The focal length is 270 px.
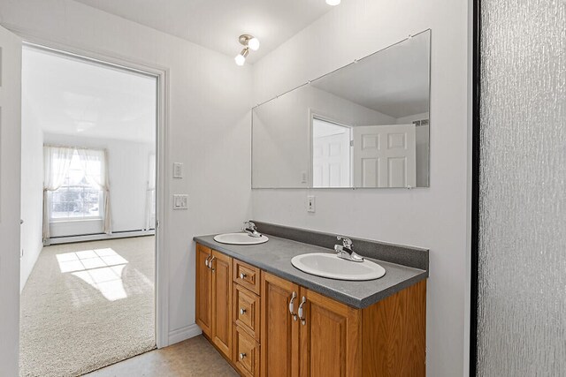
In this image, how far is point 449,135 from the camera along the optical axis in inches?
50.6

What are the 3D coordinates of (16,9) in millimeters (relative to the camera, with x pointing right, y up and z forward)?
(-1536, 1034, 1562)

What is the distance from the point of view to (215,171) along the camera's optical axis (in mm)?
2355

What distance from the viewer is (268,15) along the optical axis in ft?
6.20

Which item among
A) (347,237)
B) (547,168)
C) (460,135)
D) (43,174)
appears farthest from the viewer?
(43,174)

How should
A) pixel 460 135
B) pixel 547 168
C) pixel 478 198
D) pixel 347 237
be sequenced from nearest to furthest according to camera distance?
1. pixel 547 168
2. pixel 478 198
3. pixel 460 135
4. pixel 347 237

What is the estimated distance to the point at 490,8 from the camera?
23.3 inches

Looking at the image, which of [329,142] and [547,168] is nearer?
[547,168]

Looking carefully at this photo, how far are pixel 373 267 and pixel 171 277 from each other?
5.11 feet

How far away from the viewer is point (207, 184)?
7.55 ft

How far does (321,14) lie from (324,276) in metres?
1.74

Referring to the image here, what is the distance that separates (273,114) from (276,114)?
0.12ft

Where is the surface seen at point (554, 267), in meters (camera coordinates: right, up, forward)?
(0.50, -0.15, 0.50)

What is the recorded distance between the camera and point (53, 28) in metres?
1.67

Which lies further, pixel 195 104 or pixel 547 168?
pixel 195 104

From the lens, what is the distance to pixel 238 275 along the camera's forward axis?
1.69 metres

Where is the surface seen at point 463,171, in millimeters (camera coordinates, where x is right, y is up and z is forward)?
(826, 77, 1239)

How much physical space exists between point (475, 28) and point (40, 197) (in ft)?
22.9

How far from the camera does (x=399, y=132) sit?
150 cm

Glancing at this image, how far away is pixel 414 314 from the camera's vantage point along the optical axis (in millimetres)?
1274

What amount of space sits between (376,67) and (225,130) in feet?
4.45

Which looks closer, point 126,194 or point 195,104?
point 195,104

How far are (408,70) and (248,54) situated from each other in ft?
4.81
